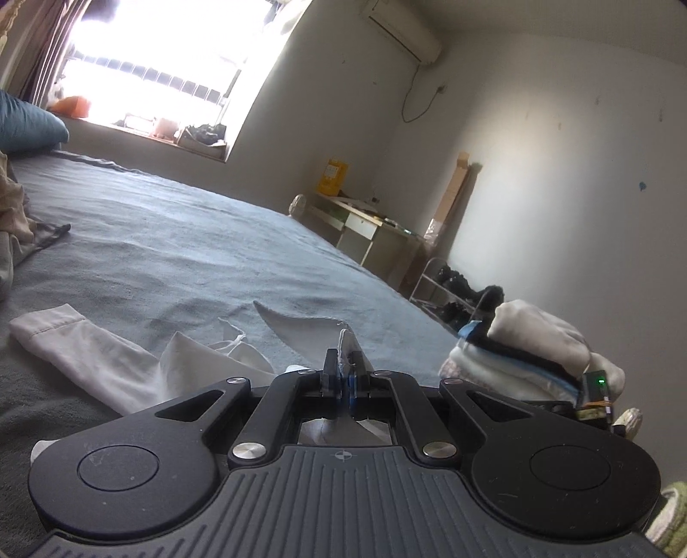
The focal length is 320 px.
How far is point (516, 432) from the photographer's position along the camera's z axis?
0.06 m

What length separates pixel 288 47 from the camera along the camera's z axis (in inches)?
69.95

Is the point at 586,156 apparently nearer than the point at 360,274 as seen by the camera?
No

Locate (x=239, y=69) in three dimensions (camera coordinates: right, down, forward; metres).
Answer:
(-0.920, -1.869, 2.256)

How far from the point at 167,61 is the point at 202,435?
294.0 cm

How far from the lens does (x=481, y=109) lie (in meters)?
1.95

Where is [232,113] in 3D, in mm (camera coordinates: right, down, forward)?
(-880, -1326, 2151)

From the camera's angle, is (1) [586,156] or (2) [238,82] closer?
(1) [586,156]

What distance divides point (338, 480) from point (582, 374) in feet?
1.59

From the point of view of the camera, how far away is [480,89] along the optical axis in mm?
1962

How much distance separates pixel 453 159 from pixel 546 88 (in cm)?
89.7

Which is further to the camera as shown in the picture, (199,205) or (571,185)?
(571,185)

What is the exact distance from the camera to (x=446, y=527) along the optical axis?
0.135 ft

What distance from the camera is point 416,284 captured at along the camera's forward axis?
6.593 ft

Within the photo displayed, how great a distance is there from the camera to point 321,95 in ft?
6.82

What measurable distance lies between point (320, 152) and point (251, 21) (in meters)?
1.40

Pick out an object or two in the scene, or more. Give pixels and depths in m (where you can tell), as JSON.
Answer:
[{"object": "grey-blue bed blanket", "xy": [171, 240], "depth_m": 0.624}, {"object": "white garment", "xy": [98, 356]}, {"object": "teal pillow", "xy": [26, 123]}, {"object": "desk", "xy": [365, 222], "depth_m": 1.963}]

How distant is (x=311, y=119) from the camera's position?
2136mm
